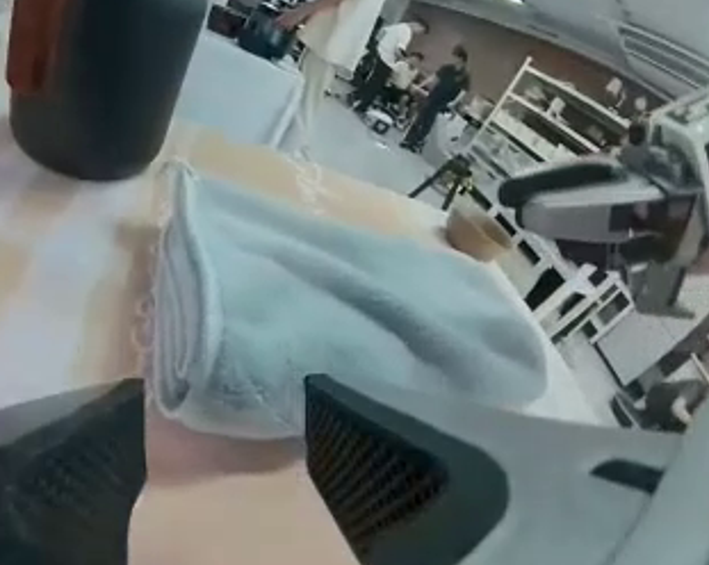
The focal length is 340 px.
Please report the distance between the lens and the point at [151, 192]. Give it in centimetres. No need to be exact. 23
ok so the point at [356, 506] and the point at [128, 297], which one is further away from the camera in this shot point at [128, 297]
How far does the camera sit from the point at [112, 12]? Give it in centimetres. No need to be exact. 12
